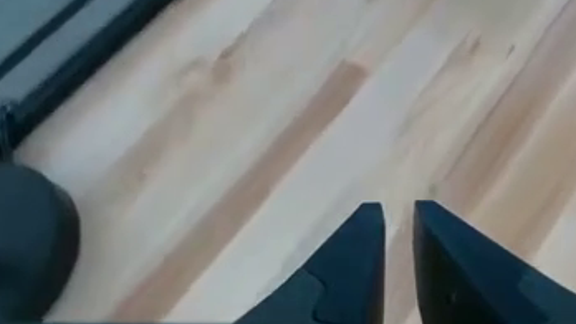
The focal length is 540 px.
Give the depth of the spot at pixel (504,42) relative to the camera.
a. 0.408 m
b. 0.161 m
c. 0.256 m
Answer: a.
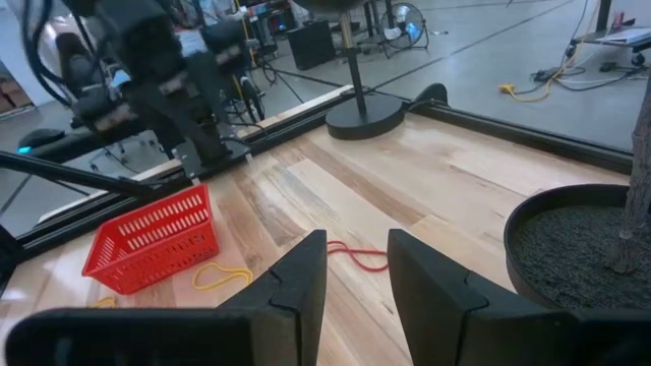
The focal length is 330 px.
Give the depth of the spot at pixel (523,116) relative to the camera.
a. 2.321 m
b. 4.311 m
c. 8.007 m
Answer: a.
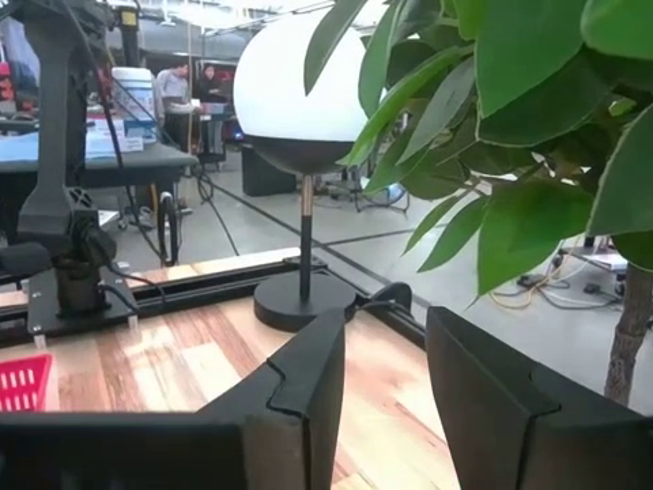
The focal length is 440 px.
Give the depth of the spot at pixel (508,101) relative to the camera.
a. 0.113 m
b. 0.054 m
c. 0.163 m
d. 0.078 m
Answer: d.
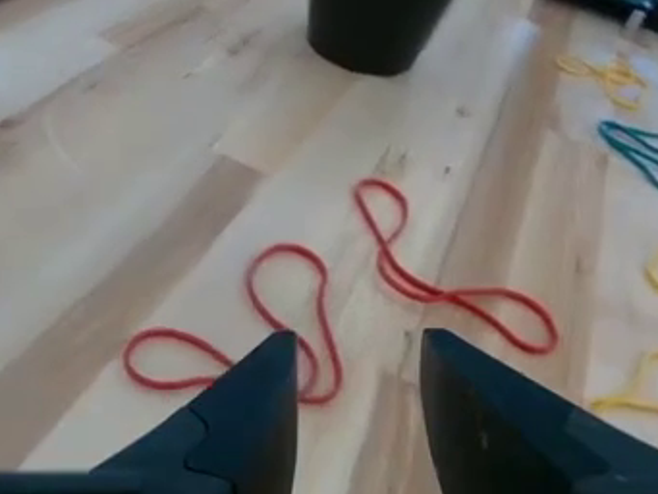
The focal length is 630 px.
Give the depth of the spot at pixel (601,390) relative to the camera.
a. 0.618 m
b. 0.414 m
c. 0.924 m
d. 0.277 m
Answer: d.
